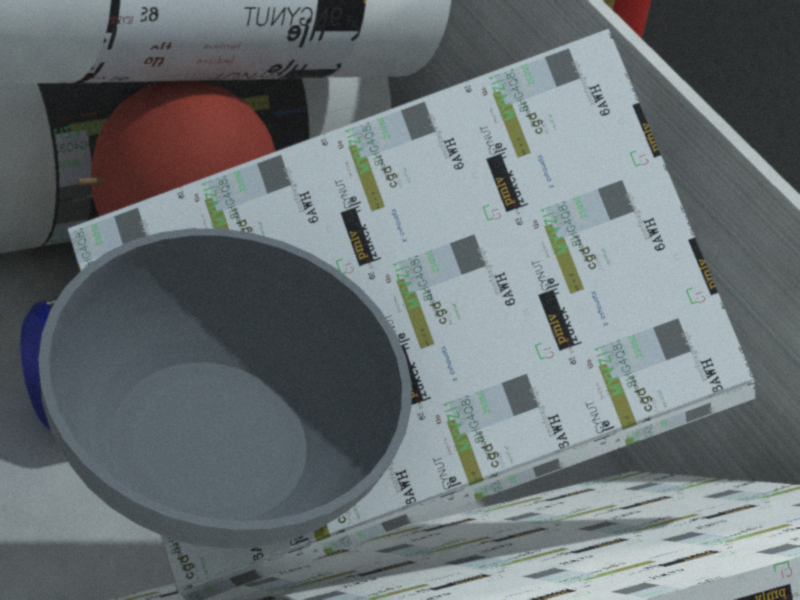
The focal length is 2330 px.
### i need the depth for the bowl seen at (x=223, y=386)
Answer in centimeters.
Its depth is about 74.3 centimeters.

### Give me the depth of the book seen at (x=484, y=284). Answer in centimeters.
75.0 centimeters, roughly.

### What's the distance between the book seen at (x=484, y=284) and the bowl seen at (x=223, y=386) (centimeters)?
About 9.0 centimeters, straight-line.

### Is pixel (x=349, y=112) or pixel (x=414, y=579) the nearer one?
Pixel (x=414, y=579) is closer to the camera.

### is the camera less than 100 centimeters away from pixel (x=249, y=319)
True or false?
True.

